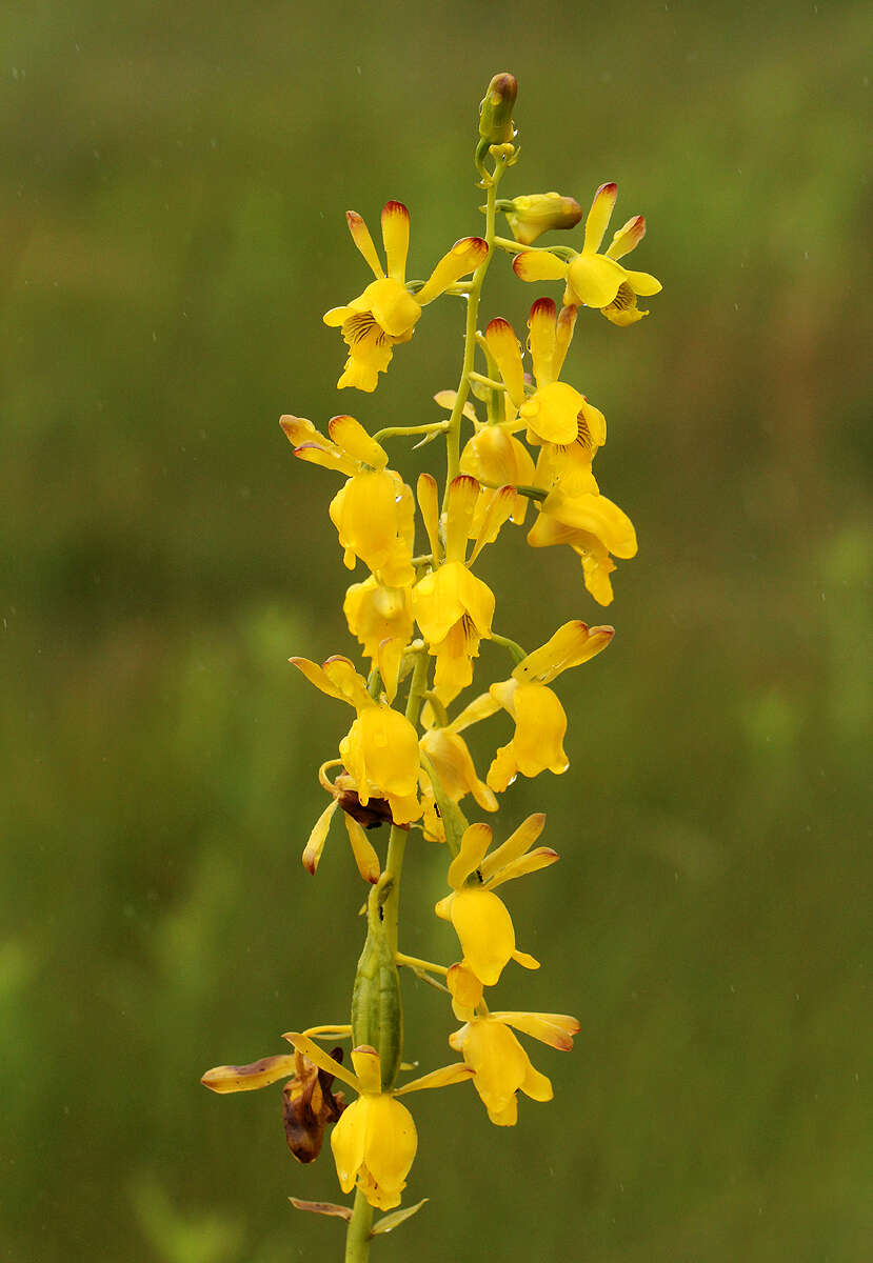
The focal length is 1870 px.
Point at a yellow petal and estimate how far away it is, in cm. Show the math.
Pixel: (495, 1063)
Edge pixels: (485, 1018), (504, 1116)
Size in pixels = √((504 - 485)² + (1116 - 1018)²) = 100 px
Actual size ≈ 1.6 cm
Distance from the camera = focal length · actual size / size in pixels = 1870 · 1.6 / 100 = 29.9 cm
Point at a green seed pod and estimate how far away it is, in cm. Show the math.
Pixel: (378, 1002)
Edge pixels: (377, 909), (385, 1090)
Size in pixels = √((385 - 377)² + (1090 - 909)²) = 181 px
Actual size ≈ 2.8 cm
Distance from the camera = focal length · actual size / size in pixels = 1870 · 2.8 / 181 = 28.9 cm
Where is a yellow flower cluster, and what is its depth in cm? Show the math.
Pixel: (442, 649)
Edge pixels: (380, 1206), (513, 83)
Size in pixels = √((513 - 380)² + (1206 - 83)²) = 1131 px
Actual size ≈ 17.7 cm
Distance from the camera = focal length · actual size / size in pixels = 1870 · 17.7 / 1131 = 29.3 cm
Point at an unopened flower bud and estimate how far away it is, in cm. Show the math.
Pixel: (539, 215)
Edge pixels: (507, 220), (581, 208)
Size in pixels = √((581 - 507)² + (220 - 208)²) = 75 px
Actual size ≈ 1.2 cm
Distance from the camera = focal length · actual size / size in pixels = 1870 · 1.2 / 75 = 29.9 cm
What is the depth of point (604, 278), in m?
0.288
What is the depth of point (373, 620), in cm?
28.7
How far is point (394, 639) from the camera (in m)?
0.288
